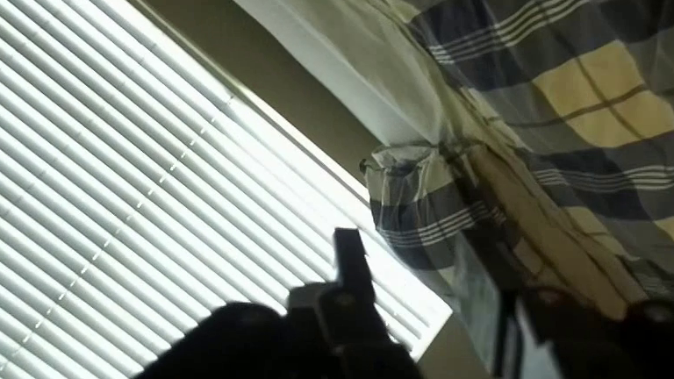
Depth estimate for the spot at pixel (197, 48), please. Tell me briefly.
Answer: Depth: 5.3 feet.
Estimate how far from the lens the spot at pixel (151, 183) is. Tell me briefly.
Answer: About 5.3 feet from the camera.
How far would I have to move to get from the spot at pixel (654, 268) to the spot at pixel (151, 183) in a straight line? Tell me briefly.
Answer: Roughly 3.7 feet in a straight line.
What's the camera depth reading for the spot at pixel (616, 314)? Tell me briefly.
Answer: About 4.3 feet from the camera.
What's the depth of the spot at pixel (474, 109) in this frame? Tell me briefly.
Answer: Roughly 3.7 feet from the viewpoint.
Is it the case that the spot at pixel (325, 173) lies farther from the camera than the spot at pixel (654, 268)? Write 1 for yes and 0 for no.
Answer: 1
10 feet — is the spot at pixel (454, 255) closer than that to the camera? Write 1 for yes and 0 for no.
Answer: 1
Can you measure the spot at pixel (197, 48) to the spot at pixel (474, 109)? Tell me briefly.
Answer: Roughly 2.6 feet in a straight line.
